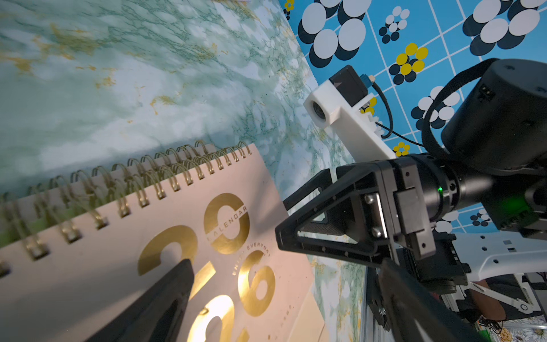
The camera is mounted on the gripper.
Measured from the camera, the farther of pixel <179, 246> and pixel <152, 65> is pixel <152, 65>.
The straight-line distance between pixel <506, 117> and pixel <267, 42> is 37.6cm.
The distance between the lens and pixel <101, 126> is 12.4cm.
